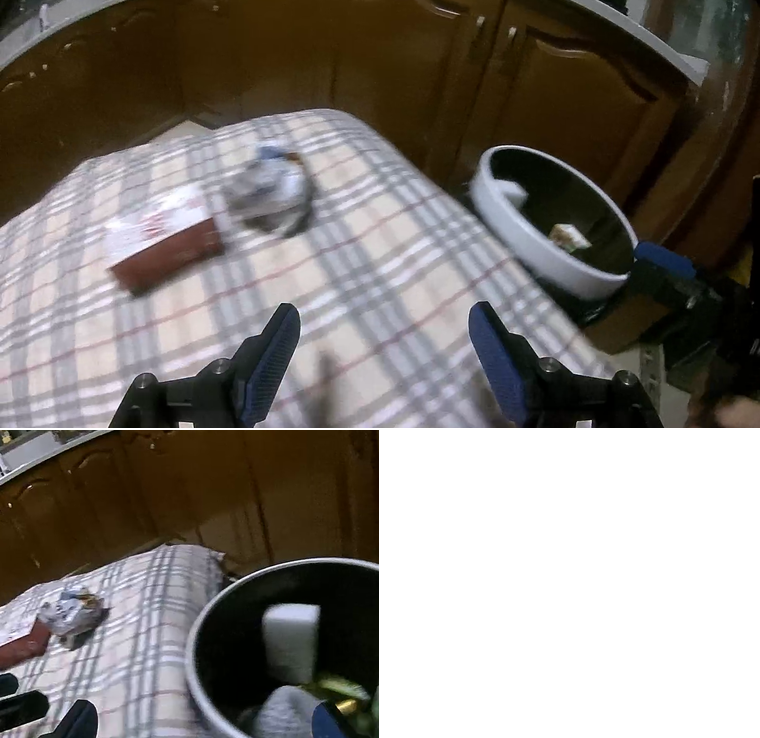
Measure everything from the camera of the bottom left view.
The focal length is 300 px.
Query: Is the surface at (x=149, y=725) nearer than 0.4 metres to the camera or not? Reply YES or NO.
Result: YES
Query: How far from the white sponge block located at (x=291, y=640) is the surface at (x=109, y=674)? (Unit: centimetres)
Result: 15.5 centimetres
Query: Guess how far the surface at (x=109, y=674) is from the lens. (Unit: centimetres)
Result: 23.9 centimetres
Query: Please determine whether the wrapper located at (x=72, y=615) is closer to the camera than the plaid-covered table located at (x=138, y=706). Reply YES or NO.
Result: NO
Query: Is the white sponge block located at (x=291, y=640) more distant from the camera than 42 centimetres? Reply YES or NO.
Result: NO
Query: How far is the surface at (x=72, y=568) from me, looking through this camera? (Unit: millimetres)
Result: 1445 millimetres
